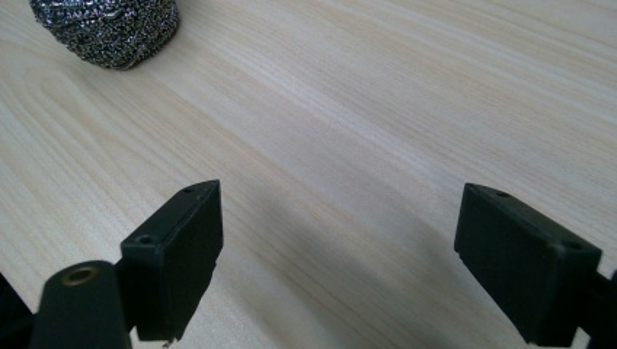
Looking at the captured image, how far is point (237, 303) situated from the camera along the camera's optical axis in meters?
0.119

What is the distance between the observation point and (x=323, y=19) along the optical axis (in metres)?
0.155

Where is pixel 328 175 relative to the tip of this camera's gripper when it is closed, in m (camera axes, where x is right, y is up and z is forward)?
(0.000, 0.008, 0.018)

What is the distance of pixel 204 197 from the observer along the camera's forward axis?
84 mm

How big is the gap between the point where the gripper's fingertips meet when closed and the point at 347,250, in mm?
23

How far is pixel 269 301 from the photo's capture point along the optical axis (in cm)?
11.8

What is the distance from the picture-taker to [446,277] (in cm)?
11.3

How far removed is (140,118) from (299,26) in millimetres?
89

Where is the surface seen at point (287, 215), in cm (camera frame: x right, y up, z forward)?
(-0.8, -1.6, 12.7)

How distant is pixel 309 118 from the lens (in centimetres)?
14.0

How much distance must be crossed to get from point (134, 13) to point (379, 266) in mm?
150

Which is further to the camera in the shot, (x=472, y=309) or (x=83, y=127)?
(x=83, y=127)

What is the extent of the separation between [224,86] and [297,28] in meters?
0.046

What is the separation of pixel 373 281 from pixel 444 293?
0.082 feet

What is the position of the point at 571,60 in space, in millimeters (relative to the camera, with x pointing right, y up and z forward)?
(110, 48, 131)

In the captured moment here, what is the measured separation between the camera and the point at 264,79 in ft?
0.489

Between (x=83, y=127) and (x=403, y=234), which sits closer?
(x=403, y=234)

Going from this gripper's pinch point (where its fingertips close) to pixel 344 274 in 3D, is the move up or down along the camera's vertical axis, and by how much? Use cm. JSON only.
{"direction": "down", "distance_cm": 2.9}

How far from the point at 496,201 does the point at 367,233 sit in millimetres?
52

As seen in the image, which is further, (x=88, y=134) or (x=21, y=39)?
(x=21, y=39)

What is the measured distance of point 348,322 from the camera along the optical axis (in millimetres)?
112

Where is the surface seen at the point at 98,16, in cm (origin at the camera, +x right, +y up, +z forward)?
(-8.9, 6.8, 13.3)

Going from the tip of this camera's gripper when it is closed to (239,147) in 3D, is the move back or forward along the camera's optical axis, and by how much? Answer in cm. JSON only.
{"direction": "forward", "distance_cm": 2.7}

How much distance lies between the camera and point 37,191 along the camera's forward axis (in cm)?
14.7

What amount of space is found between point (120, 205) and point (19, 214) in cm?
5.0

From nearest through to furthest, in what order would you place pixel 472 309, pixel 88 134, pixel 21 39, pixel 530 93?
pixel 472 309 < pixel 530 93 < pixel 88 134 < pixel 21 39

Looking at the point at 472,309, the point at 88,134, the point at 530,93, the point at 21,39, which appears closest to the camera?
the point at 472,309
